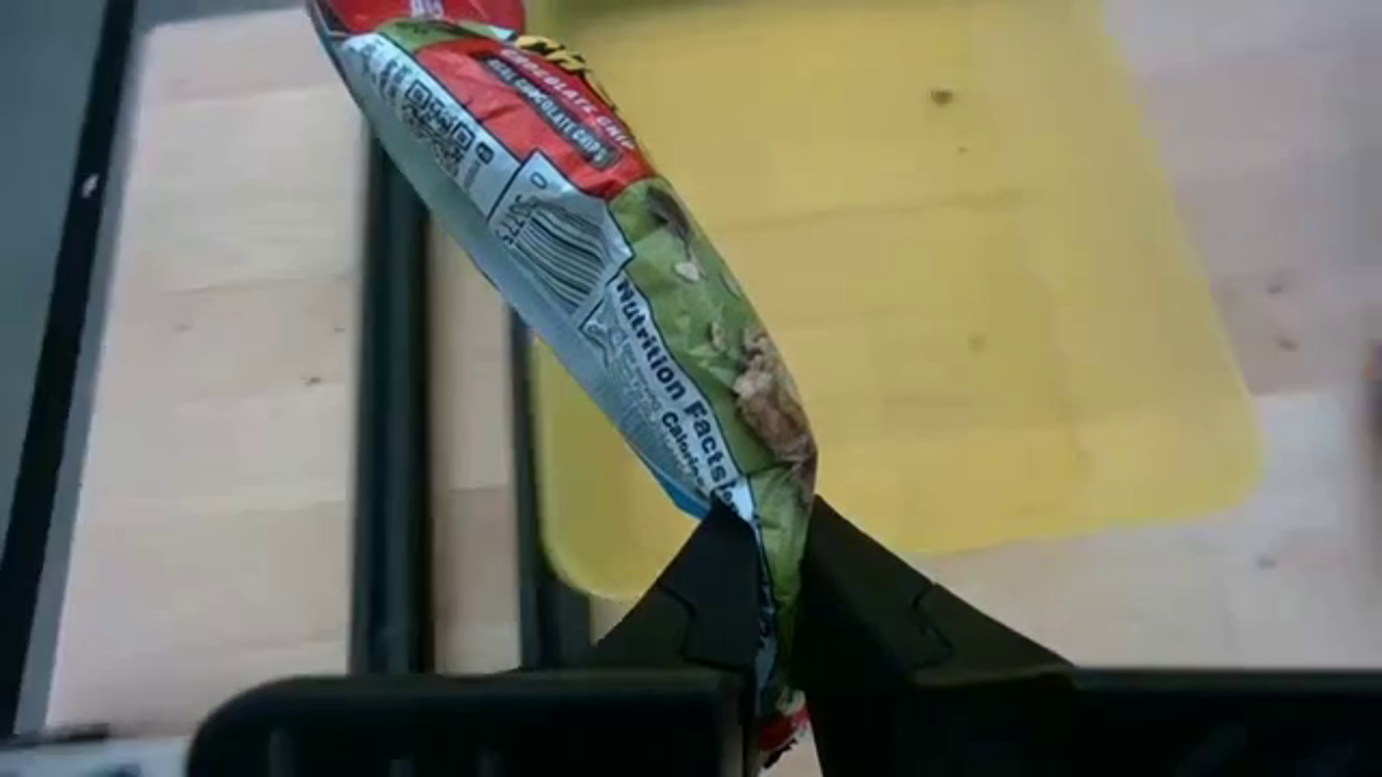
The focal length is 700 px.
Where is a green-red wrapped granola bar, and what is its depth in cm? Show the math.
Location: (577, 238)
Edges: (529, 324), (681, 207)
Apparent span = √((681 - 529)² + (324 - 207)²) = 192 px
Real span ≈ 2.8 cm
Distance from the camera = focal length · real span / apparent span = 700 · 2.8 / 192 = 10.2 cm
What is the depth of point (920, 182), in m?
0.280
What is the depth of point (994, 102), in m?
0.288
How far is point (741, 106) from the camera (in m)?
0.294
